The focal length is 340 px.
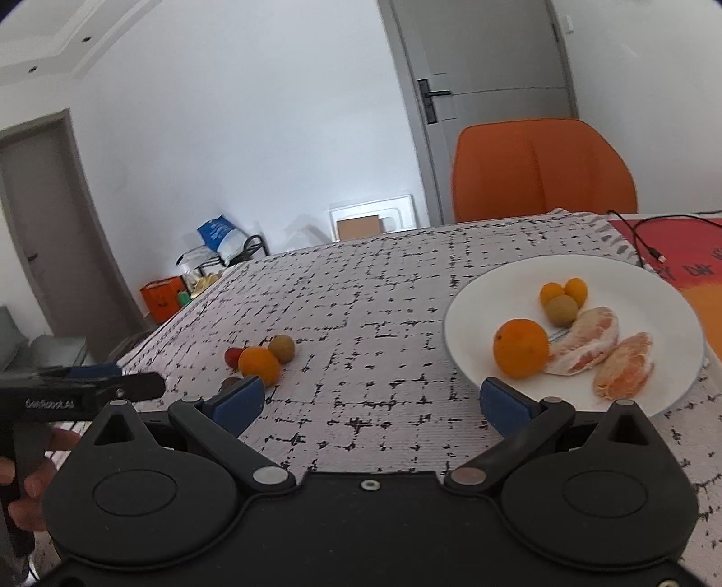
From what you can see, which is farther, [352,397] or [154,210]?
[154,210]

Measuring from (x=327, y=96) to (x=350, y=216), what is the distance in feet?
2.20

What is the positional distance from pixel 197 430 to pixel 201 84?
2220 millimetres

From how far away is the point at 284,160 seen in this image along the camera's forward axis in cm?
173.4

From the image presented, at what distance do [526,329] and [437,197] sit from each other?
5.201 feet

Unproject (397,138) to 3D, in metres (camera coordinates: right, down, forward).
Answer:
(0.134, -0.808, 1.569)

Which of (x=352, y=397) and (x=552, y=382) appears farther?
(x=352, y=397)

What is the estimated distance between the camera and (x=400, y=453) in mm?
197

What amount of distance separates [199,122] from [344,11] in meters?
1.09

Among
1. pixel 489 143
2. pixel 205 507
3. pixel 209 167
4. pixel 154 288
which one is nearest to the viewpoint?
pixel 205 507

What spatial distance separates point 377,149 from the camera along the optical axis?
5.304ft

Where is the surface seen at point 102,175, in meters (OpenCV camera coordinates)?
(-2.191, -1.005, 1.954)

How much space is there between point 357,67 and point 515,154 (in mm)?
1161

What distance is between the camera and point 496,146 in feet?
2.27

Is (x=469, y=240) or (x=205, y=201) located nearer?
(x=469, y=240)

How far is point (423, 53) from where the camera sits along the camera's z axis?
4.294 ft

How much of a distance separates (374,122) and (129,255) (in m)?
2.26

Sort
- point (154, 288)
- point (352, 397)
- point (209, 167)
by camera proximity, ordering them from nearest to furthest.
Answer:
point (352, 397)
point (209, 167)
point (154, 288)

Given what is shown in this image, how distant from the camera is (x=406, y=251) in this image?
18.79 inches

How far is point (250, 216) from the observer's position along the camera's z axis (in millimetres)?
1954

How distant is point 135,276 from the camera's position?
7.868ft

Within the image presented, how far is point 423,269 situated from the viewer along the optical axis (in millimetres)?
415

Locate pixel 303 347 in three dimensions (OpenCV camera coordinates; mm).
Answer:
(-67, 48, 329)
